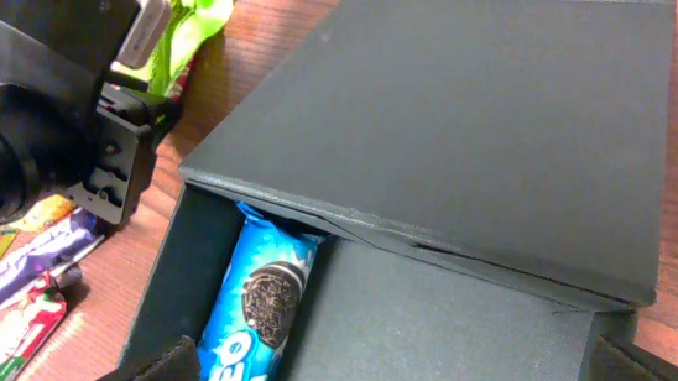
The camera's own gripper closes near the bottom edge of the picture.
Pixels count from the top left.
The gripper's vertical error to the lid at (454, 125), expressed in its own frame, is 1.3 in up.
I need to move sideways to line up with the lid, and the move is 1.2 in to the right.
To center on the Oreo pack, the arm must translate left.
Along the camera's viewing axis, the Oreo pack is 8.1 in out.
